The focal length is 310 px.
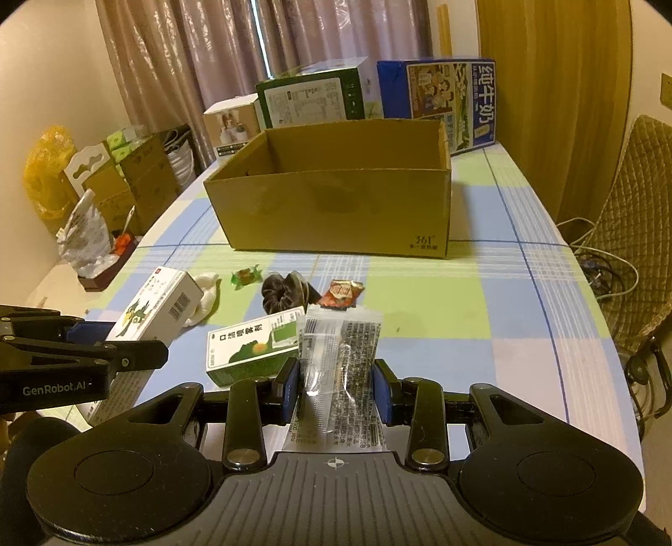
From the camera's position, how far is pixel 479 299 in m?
0.35

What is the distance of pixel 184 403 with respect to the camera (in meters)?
0.08

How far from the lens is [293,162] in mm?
584

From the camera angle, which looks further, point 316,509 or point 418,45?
point 418,45

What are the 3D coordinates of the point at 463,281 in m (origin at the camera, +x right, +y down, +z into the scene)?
(0.161, -0.012, 0.375)

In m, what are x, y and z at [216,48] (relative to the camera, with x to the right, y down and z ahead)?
(-0.629, -1.283, 1.210)

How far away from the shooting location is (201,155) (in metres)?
1.64

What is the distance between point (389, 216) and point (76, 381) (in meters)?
0.36

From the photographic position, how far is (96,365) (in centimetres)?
11.5

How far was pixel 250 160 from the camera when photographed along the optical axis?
510mm

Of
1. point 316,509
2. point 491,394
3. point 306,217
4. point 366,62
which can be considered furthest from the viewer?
point 366,62

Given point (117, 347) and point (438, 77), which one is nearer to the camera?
point (117, 347)

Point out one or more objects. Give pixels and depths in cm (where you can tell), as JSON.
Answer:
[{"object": "table", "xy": [504, 303], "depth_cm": 33.9}, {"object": "blue milk carton", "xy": [439, 99], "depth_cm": 52.5}, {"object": "yellow bag", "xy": [48, 168]}, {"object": "dark scrunchie", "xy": [284, 292], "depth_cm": 36.9}, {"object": "red snack packet", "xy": [341, 293], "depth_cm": 36.6}, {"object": "clear plastic packet", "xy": [340, 357]}]

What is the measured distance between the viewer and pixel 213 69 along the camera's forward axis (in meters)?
1.30

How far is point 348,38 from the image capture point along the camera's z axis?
3.712 ft

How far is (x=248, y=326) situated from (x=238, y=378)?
0.06m

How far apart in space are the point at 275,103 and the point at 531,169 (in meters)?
0.71

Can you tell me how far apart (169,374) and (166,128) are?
75.74 inches
